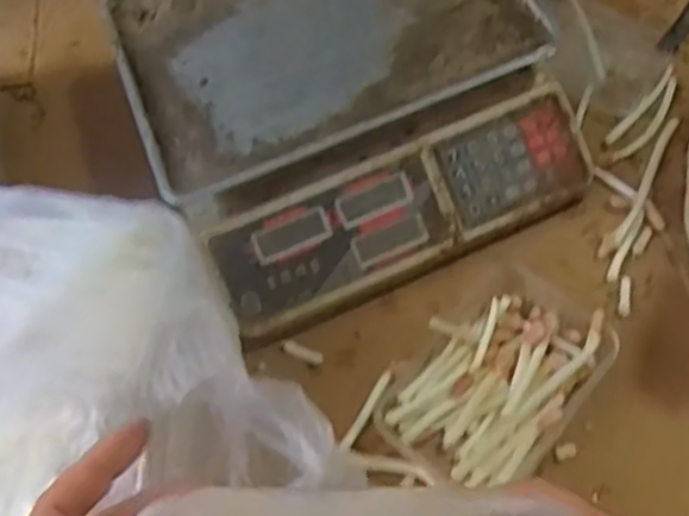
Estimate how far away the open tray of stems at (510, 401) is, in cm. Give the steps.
Edges: (597, 309), (468, 487)
Actual span ≈ 16.6 cm
Span in pixels = √((597 − 468)² + (487 − 309)²) = 220 px
Focal length ≈ 780 px
Distance from the camera = focal length × actual span / span in pixels = 780 × 16.6 / 220 = 58.9 cm
